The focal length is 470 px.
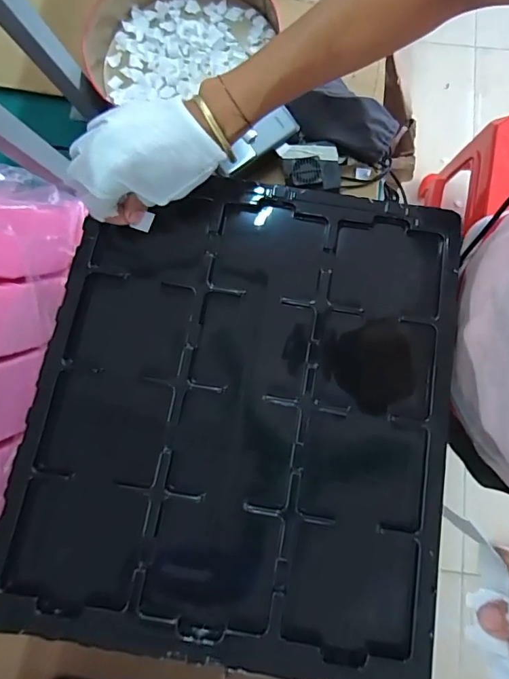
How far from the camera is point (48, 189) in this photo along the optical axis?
1.535ft

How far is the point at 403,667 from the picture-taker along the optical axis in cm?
38.2

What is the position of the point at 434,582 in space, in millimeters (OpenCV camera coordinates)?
(141, 175, 390)

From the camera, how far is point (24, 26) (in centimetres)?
49.3

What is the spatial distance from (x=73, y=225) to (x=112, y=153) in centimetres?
18.2

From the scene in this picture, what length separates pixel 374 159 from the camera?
23.53 inches

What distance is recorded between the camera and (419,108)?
1.423 metres

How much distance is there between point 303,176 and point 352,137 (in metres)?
0.087

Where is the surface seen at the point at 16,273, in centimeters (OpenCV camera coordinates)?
(-23.4, -7.7, 50.4)

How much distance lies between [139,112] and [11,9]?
0.260 meters

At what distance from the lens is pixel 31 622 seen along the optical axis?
0.419 metres

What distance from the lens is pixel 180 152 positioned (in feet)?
1.147

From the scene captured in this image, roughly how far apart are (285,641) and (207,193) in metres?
0.355

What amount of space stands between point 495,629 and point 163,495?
0.262m

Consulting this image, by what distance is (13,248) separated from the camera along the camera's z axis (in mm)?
478

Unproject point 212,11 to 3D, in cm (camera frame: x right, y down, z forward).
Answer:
(-6.6, -51.9, 65.7)

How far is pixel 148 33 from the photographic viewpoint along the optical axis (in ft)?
2.194

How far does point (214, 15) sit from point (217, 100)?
0.446m
